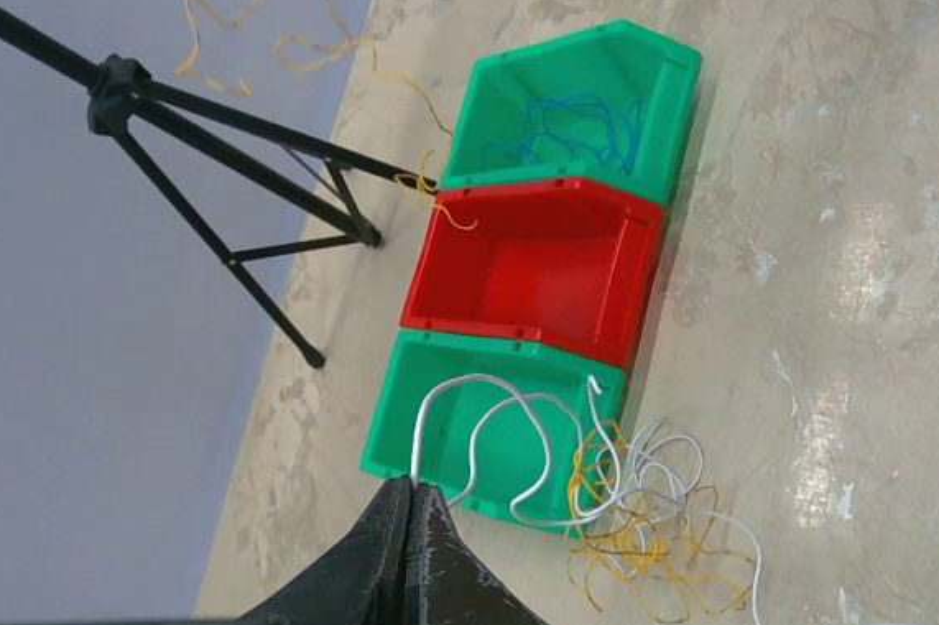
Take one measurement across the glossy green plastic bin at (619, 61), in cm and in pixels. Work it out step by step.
Real span ≈ 18.4 cm
Edge pixels: (465, 100), (690, 115)
Span in pixels = sqrt((690 - 465)^2 + (115 - 100)^2) = 225 px
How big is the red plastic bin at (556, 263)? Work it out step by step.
Real span ≈ 18.3 cm
Edge pixels: (426, 240), (650, 283)
Span in pixels = sqrt((650 - 426)^2 + (283 - 240)^2) = 228 px
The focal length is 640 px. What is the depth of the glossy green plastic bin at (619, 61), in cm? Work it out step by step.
Distance = focal length * real span / span in pixels = 640 * 18.4 / 225 = 52.3 cm
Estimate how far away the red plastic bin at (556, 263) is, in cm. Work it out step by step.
Distance = focal length * real span / span in pixels = 640 * 18.3 / 228 = 51.4 cm
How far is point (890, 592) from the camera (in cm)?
34.0
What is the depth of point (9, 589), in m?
0.657
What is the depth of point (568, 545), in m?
0.468
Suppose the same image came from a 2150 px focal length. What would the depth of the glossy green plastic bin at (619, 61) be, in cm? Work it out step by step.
Distance = focal length * real span / span in pixels = 2150 * 18.4 / 225 = 175.8 cm
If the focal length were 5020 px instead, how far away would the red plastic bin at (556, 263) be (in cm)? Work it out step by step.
Distance = focal length * real span / span in pixels = 5020 * 18.3 / 228 = 402.9 cm
